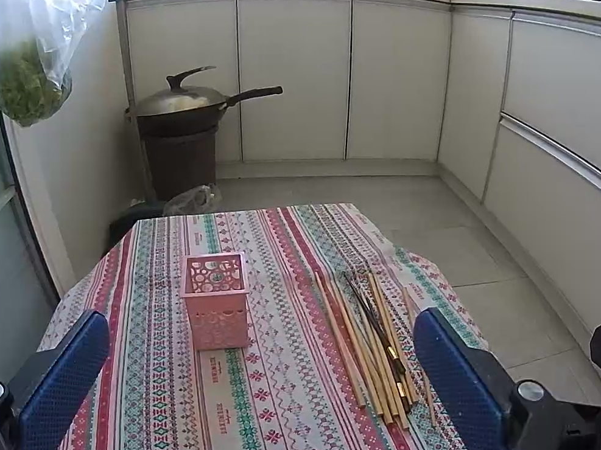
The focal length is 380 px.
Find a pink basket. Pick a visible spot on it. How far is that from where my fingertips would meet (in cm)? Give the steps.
Where the fingertips would meet: pixel (263, 307), depth ≈ 13.1 cm
Pink basket: pixel (214, 321), depth ≈ 41.9 cm
Ahead = object depth − fingertip depth = 41.9 − 13.1 = 28.8 cm
Right of the fingertips ≈ -5.7 cm
Down from the fingertips ≈ 9.5 cm
Total distance = √(ahead² + right² + down²) = √(28.8² + (-5.7)² + 9.5²) = 30.9 cm
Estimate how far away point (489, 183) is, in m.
1.055
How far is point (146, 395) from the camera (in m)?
0.378
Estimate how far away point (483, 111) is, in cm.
104.6
